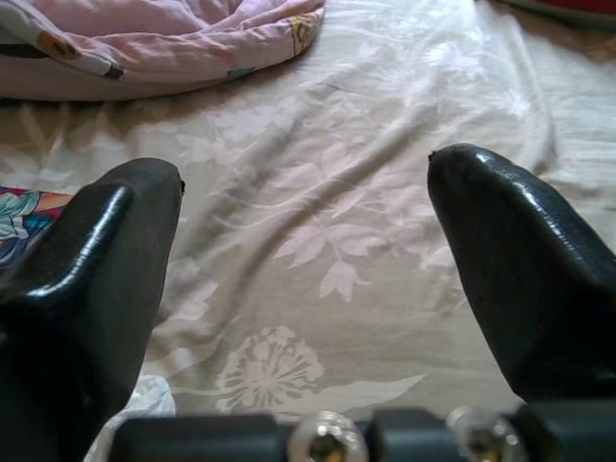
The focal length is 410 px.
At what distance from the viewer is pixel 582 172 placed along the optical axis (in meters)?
0.377

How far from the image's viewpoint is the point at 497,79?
48.7 cm

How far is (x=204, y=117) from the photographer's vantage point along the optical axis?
366 mm

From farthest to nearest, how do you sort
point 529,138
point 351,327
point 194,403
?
point 529,138 > point 351,327 > point 194,403

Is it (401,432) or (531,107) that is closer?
(401,432)

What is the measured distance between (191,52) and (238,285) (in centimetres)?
23.1

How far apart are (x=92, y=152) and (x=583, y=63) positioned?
0.628 meters

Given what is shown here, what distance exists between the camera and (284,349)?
234 mm

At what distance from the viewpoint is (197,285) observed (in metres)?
0.252

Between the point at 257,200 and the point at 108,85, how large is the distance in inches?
6.76

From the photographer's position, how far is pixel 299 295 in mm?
259

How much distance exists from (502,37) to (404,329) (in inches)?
20.76

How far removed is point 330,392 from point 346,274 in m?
0.080

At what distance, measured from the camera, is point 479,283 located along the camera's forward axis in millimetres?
78

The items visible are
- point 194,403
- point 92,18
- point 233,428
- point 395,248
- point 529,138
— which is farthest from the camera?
point 529,138

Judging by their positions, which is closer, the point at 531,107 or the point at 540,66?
the point at 531,107

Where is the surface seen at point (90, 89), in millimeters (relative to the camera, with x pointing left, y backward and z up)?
(188, -339, 122)

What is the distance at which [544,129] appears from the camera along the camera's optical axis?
16.52 inches

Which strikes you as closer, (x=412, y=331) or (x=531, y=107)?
(x=412, y=331)

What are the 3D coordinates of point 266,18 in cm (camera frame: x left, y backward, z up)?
(4.5, -42.6, 23.0)

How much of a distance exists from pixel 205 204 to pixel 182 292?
0.074 meters

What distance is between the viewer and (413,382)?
9.03 inches

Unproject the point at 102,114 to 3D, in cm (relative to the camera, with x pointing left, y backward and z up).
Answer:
(18.3, -35.0, 10.3)
